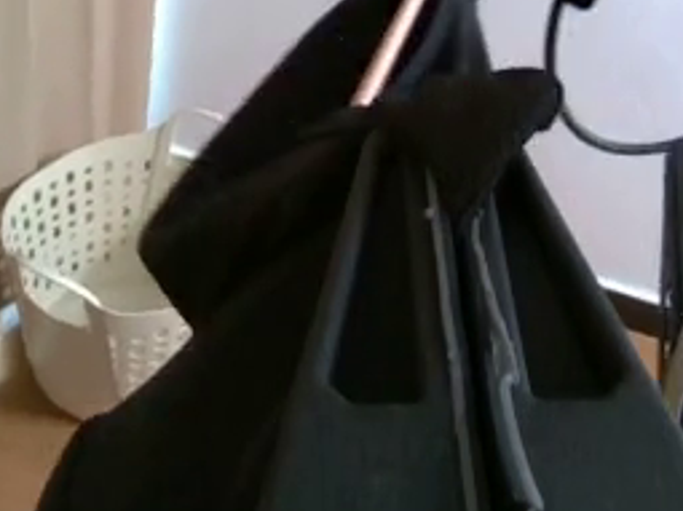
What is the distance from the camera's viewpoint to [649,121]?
1.465m

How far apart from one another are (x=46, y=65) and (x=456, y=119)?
1.258m

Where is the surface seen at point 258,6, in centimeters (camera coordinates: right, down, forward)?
(-14.4, -43.5, 148.7)

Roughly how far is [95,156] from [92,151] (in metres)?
0.011

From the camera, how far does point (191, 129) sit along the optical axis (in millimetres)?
1477

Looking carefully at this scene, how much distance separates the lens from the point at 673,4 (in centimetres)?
132.4

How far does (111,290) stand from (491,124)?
144.0 cm

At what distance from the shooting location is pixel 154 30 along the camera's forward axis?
5.162ft

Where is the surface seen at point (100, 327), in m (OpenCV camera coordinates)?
(-0.324, 0.095, 1.197)

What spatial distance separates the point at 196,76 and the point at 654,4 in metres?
0.816

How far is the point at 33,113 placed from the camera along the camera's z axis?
4.168ft

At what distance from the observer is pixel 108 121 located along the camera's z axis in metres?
1.534

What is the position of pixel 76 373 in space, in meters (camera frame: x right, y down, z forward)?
(-0.386, 0.169, 1.302)

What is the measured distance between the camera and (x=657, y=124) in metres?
1.463

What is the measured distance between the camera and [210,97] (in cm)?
163.0

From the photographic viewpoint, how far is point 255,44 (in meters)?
1.535
